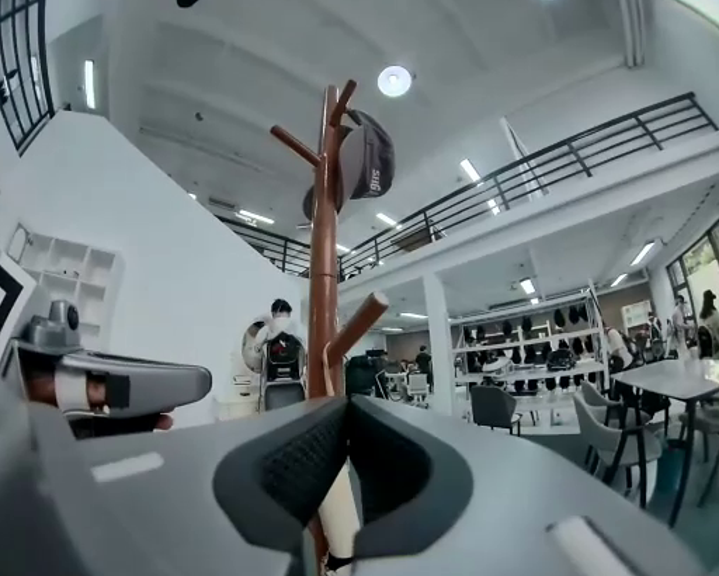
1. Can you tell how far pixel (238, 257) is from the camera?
The camera is 2.174m from pixel (238, 257).
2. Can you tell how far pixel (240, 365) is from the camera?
The camera is 1.763m from pixel (240, 365).
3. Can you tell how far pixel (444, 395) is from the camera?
The camera is 2.569m from pixel (444, 395).
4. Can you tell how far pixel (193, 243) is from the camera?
The camera is 1.739m from pixel (193, 243).
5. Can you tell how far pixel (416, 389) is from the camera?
The camera is 4.290m from pixel (416, 389).
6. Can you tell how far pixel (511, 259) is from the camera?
The camera is 2.718m from pixel (511, 259).
